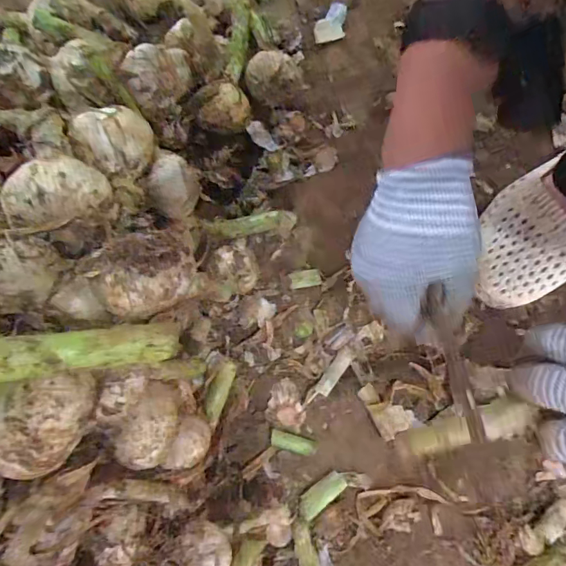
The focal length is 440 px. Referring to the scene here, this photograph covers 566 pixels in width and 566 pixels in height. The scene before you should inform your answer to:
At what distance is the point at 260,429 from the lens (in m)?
0.387

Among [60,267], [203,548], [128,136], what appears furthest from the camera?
[128,136]

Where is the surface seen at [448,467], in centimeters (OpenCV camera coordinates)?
(14.7, 16.4, 38.9)

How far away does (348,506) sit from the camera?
0.376 meters

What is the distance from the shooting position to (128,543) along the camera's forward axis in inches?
10.47

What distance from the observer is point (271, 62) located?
41.2 centimetres

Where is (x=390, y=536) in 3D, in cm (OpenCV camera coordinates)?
(9.2, 21.6, 37.5)

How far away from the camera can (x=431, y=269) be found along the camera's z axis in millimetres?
272

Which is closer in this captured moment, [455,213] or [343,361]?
[455,213]

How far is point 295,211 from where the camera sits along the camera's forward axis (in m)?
0.435

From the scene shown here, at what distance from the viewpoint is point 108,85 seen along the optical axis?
1.116 ft

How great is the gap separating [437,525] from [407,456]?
0.058 metres

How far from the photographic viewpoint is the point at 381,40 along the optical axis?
1.558 feet

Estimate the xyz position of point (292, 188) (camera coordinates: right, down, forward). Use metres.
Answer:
(0.009, -0.094, 0.439)

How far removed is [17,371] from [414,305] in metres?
0.218

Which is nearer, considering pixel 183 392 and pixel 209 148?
pixel 183 392

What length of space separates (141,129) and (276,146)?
0.513ft

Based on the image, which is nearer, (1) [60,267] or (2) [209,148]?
(1) [60,267]

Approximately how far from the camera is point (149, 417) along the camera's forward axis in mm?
255

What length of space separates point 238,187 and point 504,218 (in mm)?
252

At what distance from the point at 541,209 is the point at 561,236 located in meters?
0.030

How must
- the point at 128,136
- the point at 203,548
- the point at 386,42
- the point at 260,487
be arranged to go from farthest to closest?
the point at 386,42, the point at 260,487, the point at 128,136, the point at 203,548

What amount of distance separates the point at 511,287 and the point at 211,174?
29.6 cm
